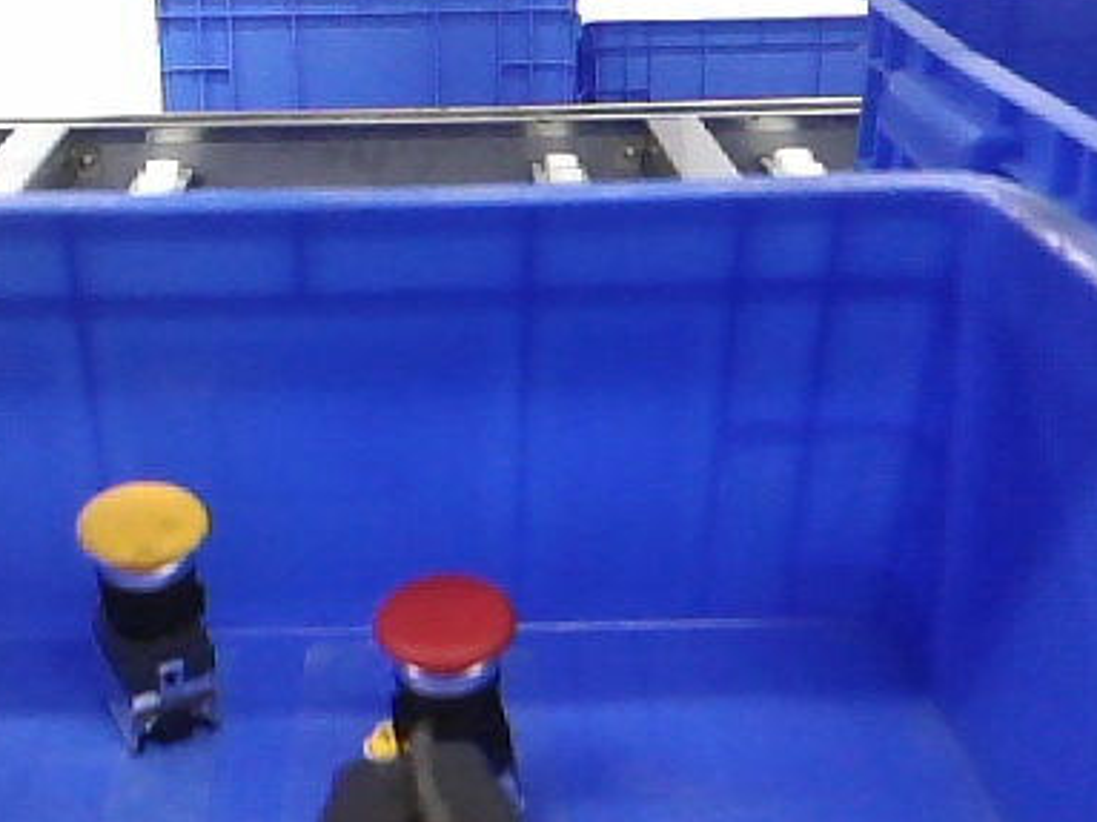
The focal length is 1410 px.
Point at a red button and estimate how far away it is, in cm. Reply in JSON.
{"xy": [442, 628], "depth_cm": 37.4}
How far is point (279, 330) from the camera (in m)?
0.439
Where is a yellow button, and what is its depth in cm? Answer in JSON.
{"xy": [144, 534], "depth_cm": 41.5}
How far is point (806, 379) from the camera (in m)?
0.449
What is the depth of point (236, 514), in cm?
47.2
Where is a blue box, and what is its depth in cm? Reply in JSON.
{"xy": [342, 253], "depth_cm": 42.7}
